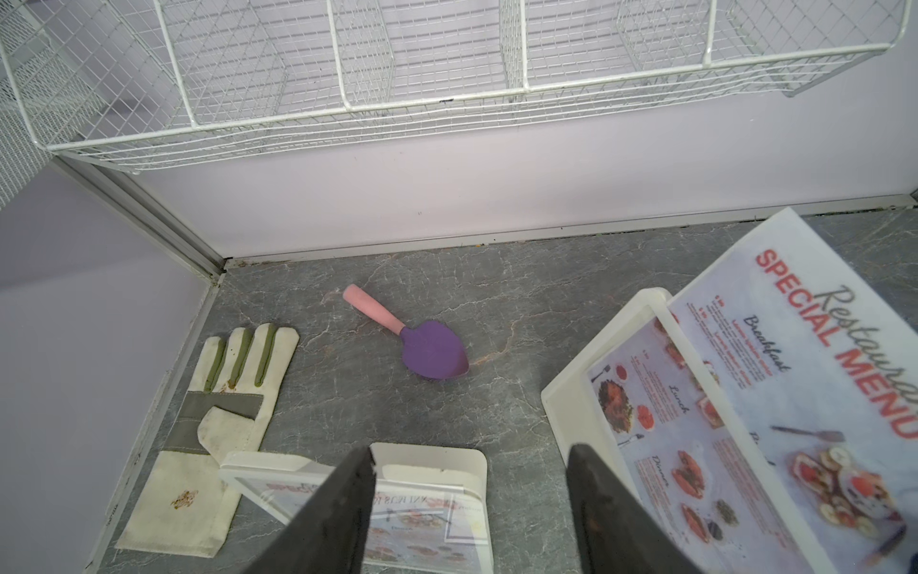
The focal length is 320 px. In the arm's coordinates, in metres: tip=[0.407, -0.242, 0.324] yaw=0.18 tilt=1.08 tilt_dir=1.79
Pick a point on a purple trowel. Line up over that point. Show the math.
Purple trowel: pixel (435, 357)
Where the gripper would land: (478, 491)
Error right in the image ≈ -0.061 m
Error up in the image ≈ 0.160 m
Image right, in the arm's axes = (cos(yaw), sin(yaw)) = (cos(0.18), sin(0.18)) = (0.984, 0.179)
Image up, in the arm's axes = (-sin(yaw), cos(yaw)) = (-0.179, 0.984)
Move = error right · image right + error up · image up = -0.061 · (0.984, 0.179) + 0.160 · (-0.179, 0.984) = (-0.089, 0.147) m
Target = tip + move = (0.407, -0.242) + (-0.089, 0.147) = (0.318, -0.095) m
Distance to move = √((-0.089)² + 0.147²) = 0.172 m
Lined up already (within 0.02 m)? 0.172 ≥ 0.02, so no
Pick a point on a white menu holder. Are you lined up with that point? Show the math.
White menu holder: pixel (428, 533)
Where the gripper would land: (478, 491)
Error right in the image ≈ -0.039 m
Error up in the image ≈ -0.018 m
Image right, in the arm's axes = (cos(yaw), sin(yaw)) = (cos(0.18), sin(0.18)) = (0.984, 0.179)
Image up, in the arm's axes = (-sin(yaw), cos(yaw)) = (-0.179, 0.984)
Move = error right · image right + error up · image up = -0.039 · (0.984, 0.179) + (-0.018) · (-0.179, 0.984) = (-0.035, -0.025) m
Target = tip + move = (0.407, -0.242) + (-0.035, -0.025) = (0.372, -0.267) m
Distance to move = √((-0.035)² + (-0.025)²) = 0.043 m
Lined up (within 0.02 m)? 0.043 ≥ 0.02, so no
